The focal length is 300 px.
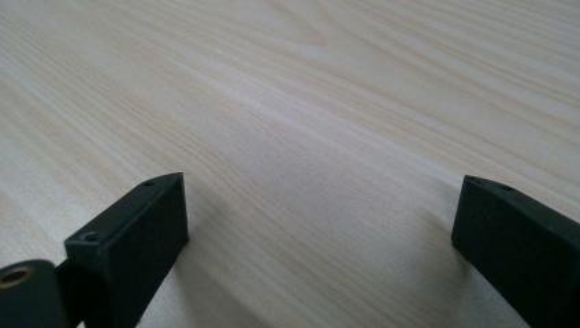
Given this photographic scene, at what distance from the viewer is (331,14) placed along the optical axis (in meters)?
0.154

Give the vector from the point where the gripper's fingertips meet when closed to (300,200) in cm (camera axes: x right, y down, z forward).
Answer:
(-0.5, 0.7, -0.5)

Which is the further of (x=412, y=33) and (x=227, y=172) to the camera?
(x=412, y=33)

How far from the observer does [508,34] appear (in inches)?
5.81

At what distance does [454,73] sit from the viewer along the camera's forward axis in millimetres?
135

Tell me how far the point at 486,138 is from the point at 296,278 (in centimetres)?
9.3

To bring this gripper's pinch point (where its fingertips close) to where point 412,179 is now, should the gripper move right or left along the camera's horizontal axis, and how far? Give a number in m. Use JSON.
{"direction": "right", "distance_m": 0.037}

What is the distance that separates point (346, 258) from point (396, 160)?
0.141 ft

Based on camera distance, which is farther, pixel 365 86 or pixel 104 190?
pixel 365 86

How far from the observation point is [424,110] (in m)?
0.126

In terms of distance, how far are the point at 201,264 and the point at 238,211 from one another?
0.021m

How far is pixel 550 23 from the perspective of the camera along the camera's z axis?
0.151 meters

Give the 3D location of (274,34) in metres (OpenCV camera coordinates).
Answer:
(-0.008, -0.064, 0.147)

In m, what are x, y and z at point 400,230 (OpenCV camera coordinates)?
(0.038, 0.023, 0.102)

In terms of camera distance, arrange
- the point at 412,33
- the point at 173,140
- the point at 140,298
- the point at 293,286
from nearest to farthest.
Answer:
the point at 140,298
the point at 293,286
the point at 173,140
the point at 412,33

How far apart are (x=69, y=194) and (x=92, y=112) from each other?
3.7cm

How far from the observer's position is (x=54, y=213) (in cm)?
10.1

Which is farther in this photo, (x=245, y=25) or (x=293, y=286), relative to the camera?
(x=245, y=25)

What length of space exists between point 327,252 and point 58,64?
14.4 centimetres

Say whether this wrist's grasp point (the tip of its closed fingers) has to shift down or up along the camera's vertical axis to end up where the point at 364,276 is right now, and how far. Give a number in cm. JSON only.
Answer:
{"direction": "down", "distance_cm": 3.0}

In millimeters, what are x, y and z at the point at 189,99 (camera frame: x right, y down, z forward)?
(-43, -28, 128)

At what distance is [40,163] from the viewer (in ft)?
0.364

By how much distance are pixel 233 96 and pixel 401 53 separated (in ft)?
0.269

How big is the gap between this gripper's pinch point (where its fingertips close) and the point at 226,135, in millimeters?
39

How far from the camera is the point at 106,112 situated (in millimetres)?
123

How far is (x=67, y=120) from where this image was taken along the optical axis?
0.395 ft

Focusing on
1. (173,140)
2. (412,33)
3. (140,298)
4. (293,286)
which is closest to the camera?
(140,298)
